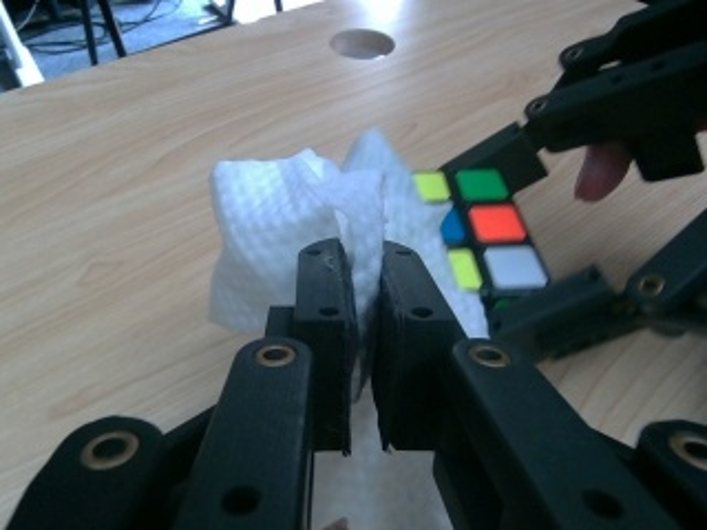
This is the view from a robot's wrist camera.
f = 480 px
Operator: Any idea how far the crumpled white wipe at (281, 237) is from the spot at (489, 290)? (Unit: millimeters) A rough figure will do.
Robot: 64 mm.
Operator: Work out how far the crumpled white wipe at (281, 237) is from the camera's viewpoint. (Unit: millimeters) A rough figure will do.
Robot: 100 mm.
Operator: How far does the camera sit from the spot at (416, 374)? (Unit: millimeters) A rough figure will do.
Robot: 78 mm.
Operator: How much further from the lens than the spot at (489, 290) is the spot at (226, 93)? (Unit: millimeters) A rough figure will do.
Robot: 179 mm.
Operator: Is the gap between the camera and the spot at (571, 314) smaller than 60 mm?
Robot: No.
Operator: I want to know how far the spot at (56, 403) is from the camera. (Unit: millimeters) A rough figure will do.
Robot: 170 mm.
